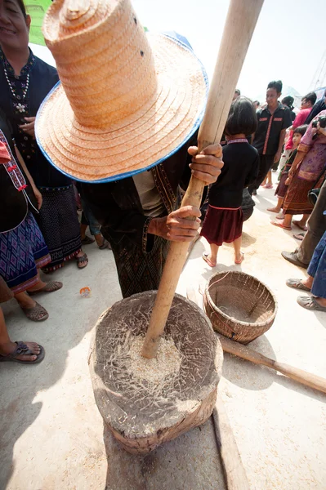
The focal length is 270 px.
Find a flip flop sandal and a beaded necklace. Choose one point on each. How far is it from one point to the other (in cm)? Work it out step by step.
Flip flop sandal: pixel (47, 287), depth ≈ 117.7 cm
Beaded necklace: pixel (13, 92), depth ≈ 91.4 cm
Offset in the image plane ≈ 71.5 cm
Depth offset = 117.7 - 91.4 = 26.3 cm
Straight-line distance = sqrt(offset in the image plane^2 + depth offset^2) = sqrt(71.5^2 + 26.3^2) = 76.2 cm
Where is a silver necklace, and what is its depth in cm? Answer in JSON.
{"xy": [11, 89], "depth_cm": 91.0}
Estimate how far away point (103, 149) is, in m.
0.459
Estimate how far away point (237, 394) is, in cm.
81.0
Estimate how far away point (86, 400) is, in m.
0.795
